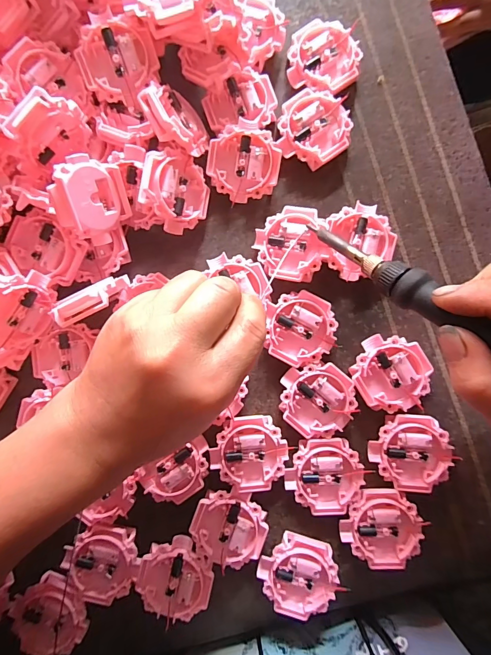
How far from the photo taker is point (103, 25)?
238 millimetres

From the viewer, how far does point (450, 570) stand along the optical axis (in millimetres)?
266

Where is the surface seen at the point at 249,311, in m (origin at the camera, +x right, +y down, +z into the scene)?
(0.002, -0.009, 0.189)

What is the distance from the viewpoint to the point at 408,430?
25.2 centimetres

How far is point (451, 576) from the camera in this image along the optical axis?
0.874 feet

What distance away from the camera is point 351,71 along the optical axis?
263mm

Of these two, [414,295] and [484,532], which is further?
[484,532]

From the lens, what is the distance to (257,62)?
268 mm

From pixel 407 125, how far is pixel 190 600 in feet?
1.257

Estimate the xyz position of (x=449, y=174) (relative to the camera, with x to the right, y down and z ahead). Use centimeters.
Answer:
(15.5, -11.7, 27.1)

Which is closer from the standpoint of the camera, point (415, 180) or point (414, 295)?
point (414, 295)

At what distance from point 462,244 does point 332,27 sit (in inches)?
7.37

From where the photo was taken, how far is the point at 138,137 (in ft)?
0.820

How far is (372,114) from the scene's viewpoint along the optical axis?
0.274 m

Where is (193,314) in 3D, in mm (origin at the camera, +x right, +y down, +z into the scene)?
(-24, -6, 166)

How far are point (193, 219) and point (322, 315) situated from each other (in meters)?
0.117

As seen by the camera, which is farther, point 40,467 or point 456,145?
point 456,145

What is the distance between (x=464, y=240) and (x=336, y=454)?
0.610ft

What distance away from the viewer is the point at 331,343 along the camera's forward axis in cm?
26.1

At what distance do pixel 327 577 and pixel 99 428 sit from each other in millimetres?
192
